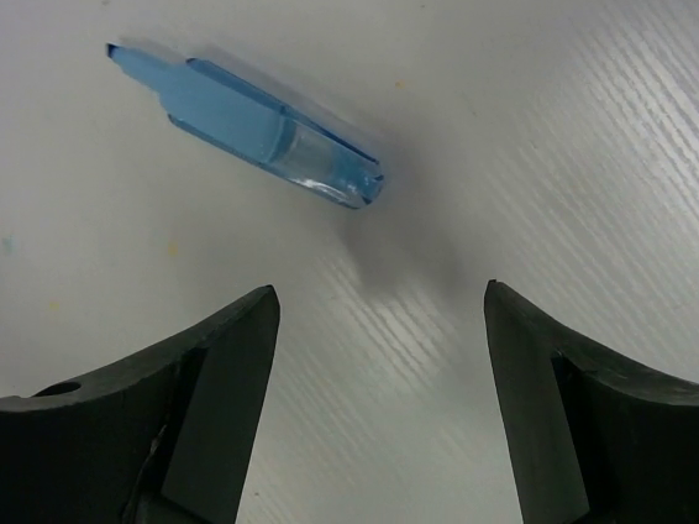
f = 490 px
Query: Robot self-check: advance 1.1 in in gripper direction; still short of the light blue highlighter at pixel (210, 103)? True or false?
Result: true
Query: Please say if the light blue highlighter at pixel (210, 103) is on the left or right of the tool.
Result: left
